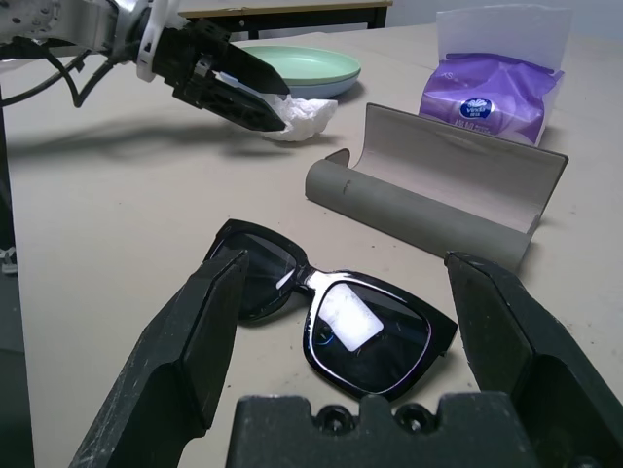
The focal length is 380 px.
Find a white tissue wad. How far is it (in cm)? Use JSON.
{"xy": [306, 117], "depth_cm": 34.4}
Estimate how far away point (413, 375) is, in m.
0.158
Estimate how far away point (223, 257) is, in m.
0.111
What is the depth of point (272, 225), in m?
0.256
